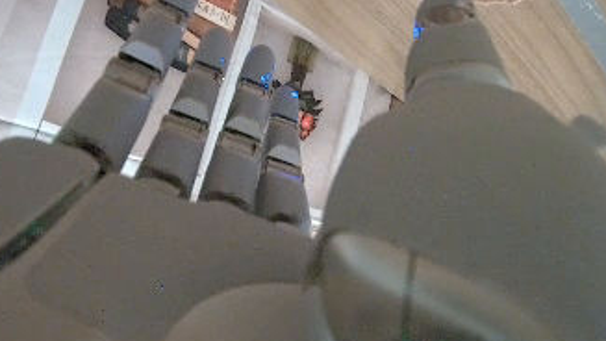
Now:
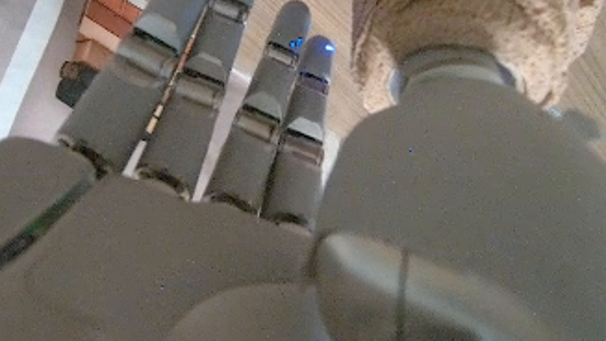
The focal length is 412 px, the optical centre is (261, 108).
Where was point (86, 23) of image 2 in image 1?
out of view
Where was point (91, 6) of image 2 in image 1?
out of view
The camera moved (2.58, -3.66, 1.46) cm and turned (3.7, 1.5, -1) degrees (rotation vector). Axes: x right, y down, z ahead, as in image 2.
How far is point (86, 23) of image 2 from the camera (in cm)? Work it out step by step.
Same point in image 1: out of view, so can't triangulate
Estimated depth ~ 35.6 cm
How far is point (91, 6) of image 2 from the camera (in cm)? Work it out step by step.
Same point in image 1: out of view, so can't triangulate
Estimated depth ~ 36.2 cm
